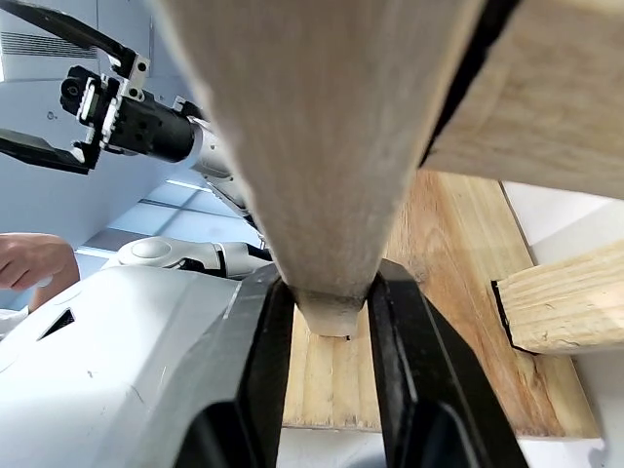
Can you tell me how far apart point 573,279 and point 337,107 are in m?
0.14

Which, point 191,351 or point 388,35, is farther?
point 191,351

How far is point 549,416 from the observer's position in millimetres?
130

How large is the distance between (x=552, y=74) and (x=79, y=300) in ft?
1.17

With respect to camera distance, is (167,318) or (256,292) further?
(167,318)

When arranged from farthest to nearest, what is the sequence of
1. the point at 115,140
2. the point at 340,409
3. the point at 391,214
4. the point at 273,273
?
the point at 115,140, the point at 340,409, the point at 273,273, the point at 391,214

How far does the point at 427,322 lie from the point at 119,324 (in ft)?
0.91

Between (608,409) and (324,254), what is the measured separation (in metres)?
0.15

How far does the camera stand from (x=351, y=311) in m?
0.10

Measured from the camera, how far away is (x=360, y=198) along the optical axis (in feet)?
0.17

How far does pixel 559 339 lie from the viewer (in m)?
0.13

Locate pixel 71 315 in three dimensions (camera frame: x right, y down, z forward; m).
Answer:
(-0.222, 0.060, 0.265)

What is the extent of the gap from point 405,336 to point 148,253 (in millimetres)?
397

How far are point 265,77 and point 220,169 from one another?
33.1 cm

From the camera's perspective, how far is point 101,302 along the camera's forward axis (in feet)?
0.89

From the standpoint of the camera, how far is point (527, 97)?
0.124ft

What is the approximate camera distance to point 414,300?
2.71 inches

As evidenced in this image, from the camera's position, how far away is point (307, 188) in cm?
4.9

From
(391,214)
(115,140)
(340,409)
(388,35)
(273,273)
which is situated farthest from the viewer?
(115,140)

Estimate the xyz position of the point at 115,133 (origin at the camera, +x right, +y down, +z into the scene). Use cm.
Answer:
(-17.8, -10.1, 25.8)

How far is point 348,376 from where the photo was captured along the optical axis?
130 millimetres

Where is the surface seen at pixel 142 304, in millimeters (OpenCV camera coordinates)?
(-163, 51, 273)

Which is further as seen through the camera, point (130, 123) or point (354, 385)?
point (130, 123)
